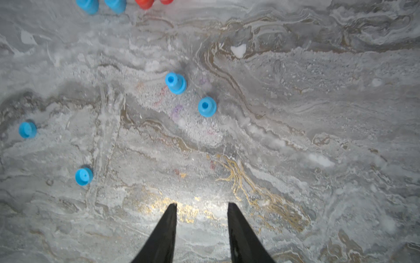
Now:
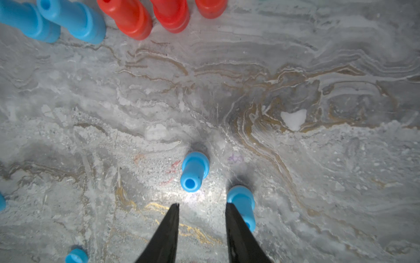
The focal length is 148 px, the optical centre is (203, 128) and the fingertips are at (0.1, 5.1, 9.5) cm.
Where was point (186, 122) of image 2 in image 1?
[172, 58]
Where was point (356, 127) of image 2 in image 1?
[277, 52]
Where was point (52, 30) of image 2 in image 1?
[95, 4]
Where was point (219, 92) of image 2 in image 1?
[192, 37]
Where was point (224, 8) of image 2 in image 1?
out of view
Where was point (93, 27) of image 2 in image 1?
[119, 0]
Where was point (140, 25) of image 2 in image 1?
[146, 0]
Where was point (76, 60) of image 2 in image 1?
[105, 23]
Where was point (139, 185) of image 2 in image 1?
[138, 106]
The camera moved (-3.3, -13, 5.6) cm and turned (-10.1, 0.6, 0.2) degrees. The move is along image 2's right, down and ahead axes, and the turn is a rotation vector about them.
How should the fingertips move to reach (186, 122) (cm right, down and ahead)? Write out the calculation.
Match in image 1: (172, 58)
Lens distortion: small, but non-square pixels can throw off triangulation
Depth ≈ 14.3 cm
Right of the camera = (x − centre x) × depth ÷ focal length = (186 − 203) × 14.3 ÷ 148 = -1.6 cm
Down from the camera = (y − centre y) × depth ÷ focal length = (122 − 128) × 14.3 ÷ 148 = -0.6 cm
From the fingertips = (right, down, depth) − fingertips = (-1.6, -0.6, 14.3) − (0.1, 5.1, 9.5) = (-1.7, -5.7, 4.8) cm
Between the fingers? no
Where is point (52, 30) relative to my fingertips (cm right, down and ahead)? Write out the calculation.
Match in image 1: (95, 4)
Lens distortion: small, but non-square pixels can throw off triangulation
Depth ≈ 13.4 cm
Right of the camera ≈ -13.8 cm
Down from the camera ≈ -8.3 cm
From the fingertips = (right, down, depth) − fingertips = (-13.8, -8.3, 13.4) − (0.1, 5.1, 9.5) = (-13.9, -13.4, 3.9) cm
Between the fingers? no
